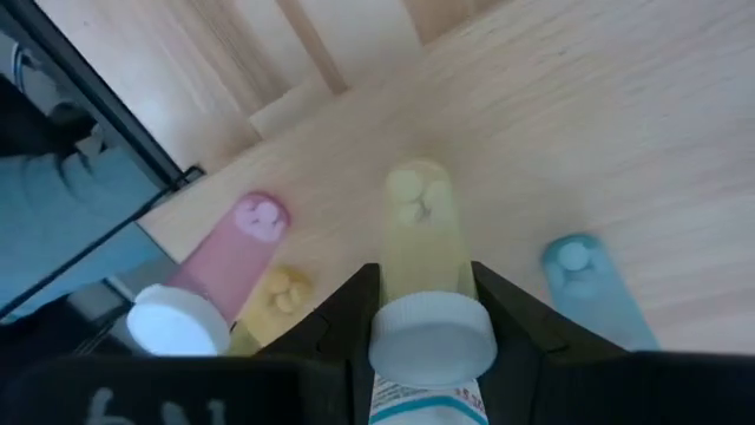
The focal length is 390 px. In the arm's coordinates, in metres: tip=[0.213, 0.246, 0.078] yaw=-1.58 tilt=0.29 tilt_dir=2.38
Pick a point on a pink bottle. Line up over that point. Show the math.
Pink bottle: pixel (184, 312)
Where the gripper would land: (419, 281)
Error right in the picture ≈ -0.058 m
Error up in the picture ≈ 0.000 m
Picture right, in the arm's axes = (cos(yaw), sin(yaw)) = (cos(-1.58), sin(-1.58)) = (-0.009, -1.000)
Picture up, in the arm's axes = (-sin(yaw), cos(yaw)) = (1.000, -0.009)
Move = error right × picture right + error up × picture up = -0.058 × (-0.009, -1.000) + 0.000 × (1.000, -0.009) = (0.001, 0.058) m
New position = tip + move = (0.213, 0.246) + (0.001, 0.058) = (0.214, 0.304) m
Length of the move = √(0.001² + 0.058²) = 0.058 m
Lined up already (within 0.02 m)? 0.058 ≥ 0.02, so no
